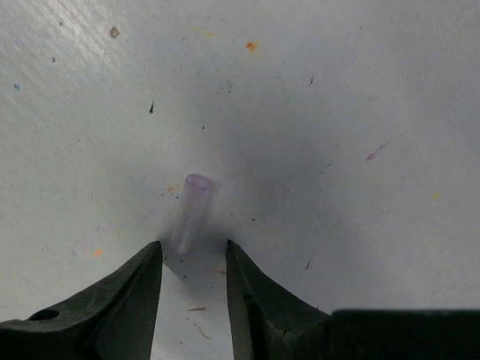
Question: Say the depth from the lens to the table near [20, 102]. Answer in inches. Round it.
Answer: From the viewpoint of this photo, the table near [20, 102] is 5 in away.

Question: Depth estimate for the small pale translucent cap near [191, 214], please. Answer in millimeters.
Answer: The distance between the lens and the small pale translucent cap near [191, 214] is 143 mm.

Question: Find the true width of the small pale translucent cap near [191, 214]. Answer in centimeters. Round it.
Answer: In reality, the small pale translucent cap near [191, 214] is 1 cm wide.

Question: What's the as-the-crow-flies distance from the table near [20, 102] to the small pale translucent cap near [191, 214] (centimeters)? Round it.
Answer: The table near [20, 102] and the small pale translucent cap near [191, 214] sit about 7 cm from each other.

